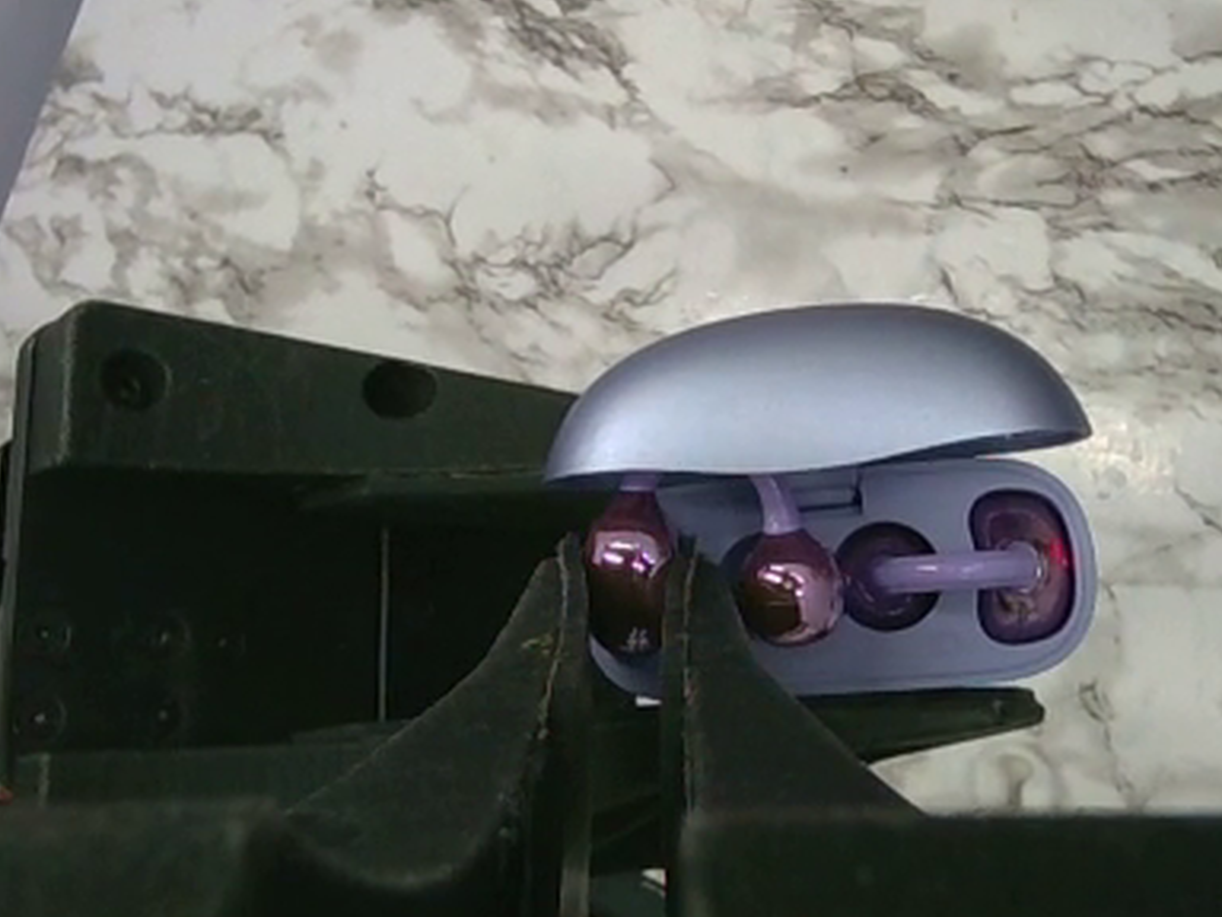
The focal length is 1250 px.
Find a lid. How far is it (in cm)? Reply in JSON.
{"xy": [813, 390], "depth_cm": 13.1}
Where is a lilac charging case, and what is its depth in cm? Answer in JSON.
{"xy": [883, 415], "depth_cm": 13.0}
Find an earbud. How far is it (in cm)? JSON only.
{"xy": [628, 549], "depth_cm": 14.8}
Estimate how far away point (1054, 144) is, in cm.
44.0
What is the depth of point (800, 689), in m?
0.150
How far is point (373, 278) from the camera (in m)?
0.564
